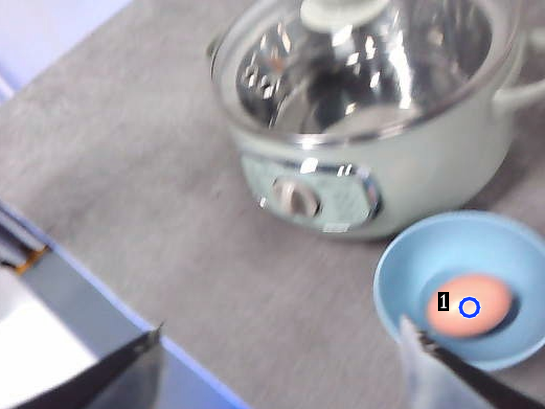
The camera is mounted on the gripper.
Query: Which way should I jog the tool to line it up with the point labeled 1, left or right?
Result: right
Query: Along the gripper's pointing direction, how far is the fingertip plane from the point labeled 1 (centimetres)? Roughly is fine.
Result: ~18cm
